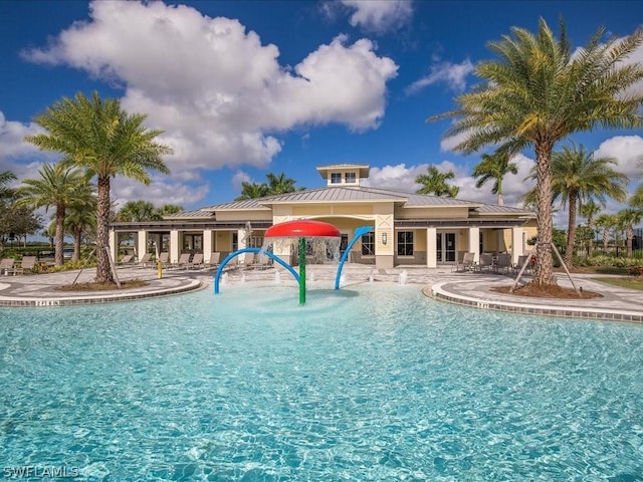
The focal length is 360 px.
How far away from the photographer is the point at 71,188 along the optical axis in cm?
2812

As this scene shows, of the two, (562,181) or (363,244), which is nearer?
(562,181)

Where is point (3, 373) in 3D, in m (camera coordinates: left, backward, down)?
(5.73, -6.52, 2.38)

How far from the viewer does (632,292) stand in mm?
14375

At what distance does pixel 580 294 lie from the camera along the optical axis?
43.1 feet

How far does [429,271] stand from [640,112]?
1379 centimetres

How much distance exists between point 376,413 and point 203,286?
46.5ft

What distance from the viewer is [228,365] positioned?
6.88 m

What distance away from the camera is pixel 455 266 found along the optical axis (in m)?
26.7

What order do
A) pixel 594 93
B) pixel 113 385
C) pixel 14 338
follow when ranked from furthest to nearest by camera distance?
pixel 594 93 → pixel 14 338 → pixel 113 385

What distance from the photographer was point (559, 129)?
45.5ft

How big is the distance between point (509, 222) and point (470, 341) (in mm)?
19834

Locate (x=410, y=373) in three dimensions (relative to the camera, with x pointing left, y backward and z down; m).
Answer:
(-1.59, -6.46, 2.36)

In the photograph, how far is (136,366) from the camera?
688 cm

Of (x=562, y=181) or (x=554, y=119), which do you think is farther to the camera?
(x=562, y=181)

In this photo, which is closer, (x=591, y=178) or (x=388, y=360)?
(x=388, y=360)

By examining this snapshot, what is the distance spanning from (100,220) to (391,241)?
18.4 m

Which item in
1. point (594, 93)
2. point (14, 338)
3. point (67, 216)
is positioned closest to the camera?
point (14, 338)

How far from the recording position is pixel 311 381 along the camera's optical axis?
6.10 metres

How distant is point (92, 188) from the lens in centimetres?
3083

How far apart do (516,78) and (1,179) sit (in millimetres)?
30804

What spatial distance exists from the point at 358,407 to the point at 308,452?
4.15ft

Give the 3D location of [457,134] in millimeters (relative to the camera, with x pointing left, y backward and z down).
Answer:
(-6168, -16406, -4848)
